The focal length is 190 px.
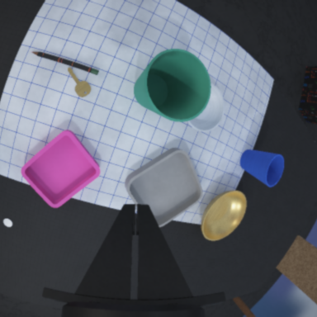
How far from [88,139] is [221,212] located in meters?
0.361

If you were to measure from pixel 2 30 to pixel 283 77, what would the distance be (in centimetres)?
191.2

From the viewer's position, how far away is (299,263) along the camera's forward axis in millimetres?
856

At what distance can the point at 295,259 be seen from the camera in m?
0.892

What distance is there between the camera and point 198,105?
23.8 centimetres

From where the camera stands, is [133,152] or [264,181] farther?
[264,181]

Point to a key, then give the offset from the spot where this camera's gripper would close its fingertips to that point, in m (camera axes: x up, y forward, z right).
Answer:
(80,85), offset (0.149, 0.128, -0.104)

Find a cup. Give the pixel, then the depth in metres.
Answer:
(174,86), 0.289 metres

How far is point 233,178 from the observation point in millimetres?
431

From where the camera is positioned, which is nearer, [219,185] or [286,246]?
[219,185]

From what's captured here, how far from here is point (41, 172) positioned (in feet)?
0.878

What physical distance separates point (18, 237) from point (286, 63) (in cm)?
213.9

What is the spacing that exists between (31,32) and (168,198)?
0.400m

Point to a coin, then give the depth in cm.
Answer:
(8, 222), 26.2 cm

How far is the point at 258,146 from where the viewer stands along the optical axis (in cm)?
44.0

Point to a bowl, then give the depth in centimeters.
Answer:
(209, 112), 35.1 centimeters

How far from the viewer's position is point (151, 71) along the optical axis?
274 mm

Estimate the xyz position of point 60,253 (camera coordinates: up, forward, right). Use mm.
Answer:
(-207, 322, -204)

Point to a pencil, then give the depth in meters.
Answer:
(66, 62), 0.234 meters

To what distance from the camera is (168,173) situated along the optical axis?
1.163ft

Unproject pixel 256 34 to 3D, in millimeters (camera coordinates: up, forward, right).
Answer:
(982, 1124, 817)

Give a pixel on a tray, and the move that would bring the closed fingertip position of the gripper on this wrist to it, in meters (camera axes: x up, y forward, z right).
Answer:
[61, 169], offset (0.015, 0.151, -0.145)
